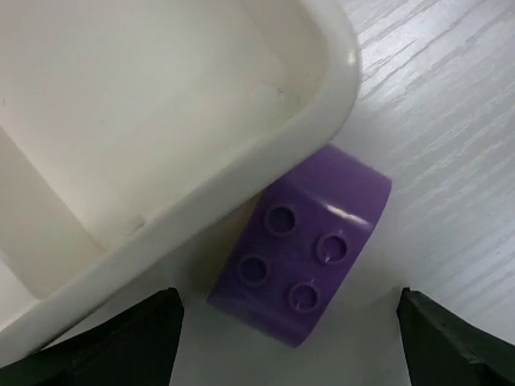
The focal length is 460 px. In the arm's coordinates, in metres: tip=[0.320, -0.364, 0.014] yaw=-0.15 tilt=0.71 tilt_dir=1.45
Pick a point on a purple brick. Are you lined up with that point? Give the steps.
Purple brick: at (304, 247)
Going straight down, the gripper lands at: (288, 301)
Offset right in the picture ≈ 0.006 m
Offset up in the picture ≈ 0.020 m
Picture right, in the arm's axes = (cos(yaw), sin(yaw)) = (cos(-0.15), sin(-0.15)) = (0.989, -0.149)
Picture up, in the arm's axes = (-sin(yaw), cos(yaw)) = (0.149, 0.989)
Move = offset right × picture right + offset up × picture up = 0.006 × (0.989, -0.149) + 0.020 × (0.149, 0.989) = (0.009, 0.019) m
New position = tip + move = (0.320, -0.364) + (0.009, 0.019) = (0.329, -0.345) m
Length of the move = √(0.009² + 0.019²) = 0.021 m
Lined up (within 0.02 m)? 0.021 ≥ 0.02, so no
